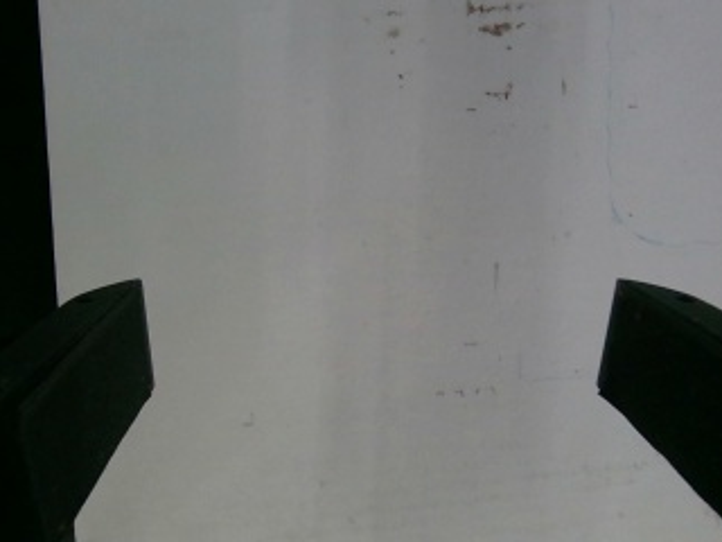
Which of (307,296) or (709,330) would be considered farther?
(307,296)

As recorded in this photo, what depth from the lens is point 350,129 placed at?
0.852ft

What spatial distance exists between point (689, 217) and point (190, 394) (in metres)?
0.290

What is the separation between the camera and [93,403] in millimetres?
73

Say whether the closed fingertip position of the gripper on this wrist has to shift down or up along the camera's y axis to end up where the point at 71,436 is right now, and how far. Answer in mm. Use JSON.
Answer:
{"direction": "down", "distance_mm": 17}

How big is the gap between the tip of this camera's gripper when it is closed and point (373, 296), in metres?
0.155

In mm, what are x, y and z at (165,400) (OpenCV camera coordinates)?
(-107, 71, 263)

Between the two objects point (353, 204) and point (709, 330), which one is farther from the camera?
point (353, 204)

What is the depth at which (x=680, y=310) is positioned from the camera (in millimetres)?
83

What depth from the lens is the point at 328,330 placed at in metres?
0.267

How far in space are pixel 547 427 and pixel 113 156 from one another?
279 millimetres

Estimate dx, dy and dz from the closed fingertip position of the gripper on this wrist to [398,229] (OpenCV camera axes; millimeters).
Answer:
(18, -29, 153)

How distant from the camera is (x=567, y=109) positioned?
0.879 feet

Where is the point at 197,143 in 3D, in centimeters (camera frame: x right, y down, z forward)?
(-8.6, -6.7, 25.4)

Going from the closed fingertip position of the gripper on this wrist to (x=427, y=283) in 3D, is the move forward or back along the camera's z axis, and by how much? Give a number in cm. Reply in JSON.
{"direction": "forward", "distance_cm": 15.7}

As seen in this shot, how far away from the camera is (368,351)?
27.0 cm

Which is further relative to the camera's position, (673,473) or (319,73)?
(673,473)

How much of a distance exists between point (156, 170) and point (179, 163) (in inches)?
0.49

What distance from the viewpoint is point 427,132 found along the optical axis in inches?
10.35

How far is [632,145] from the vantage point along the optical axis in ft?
0.894

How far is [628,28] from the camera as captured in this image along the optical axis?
26.7 cm

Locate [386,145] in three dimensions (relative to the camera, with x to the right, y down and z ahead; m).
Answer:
(0.013, -0.066, 0.262)

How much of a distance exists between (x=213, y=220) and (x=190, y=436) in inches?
4.74

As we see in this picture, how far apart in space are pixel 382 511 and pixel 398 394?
0.068 m

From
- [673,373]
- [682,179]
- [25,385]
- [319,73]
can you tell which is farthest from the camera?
[682,179]

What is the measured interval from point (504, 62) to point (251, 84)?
0.134 m

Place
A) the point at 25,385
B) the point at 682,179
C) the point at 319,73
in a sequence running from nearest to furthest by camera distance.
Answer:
the point at 25,385 → the point at 319,73 → the point at 682,179
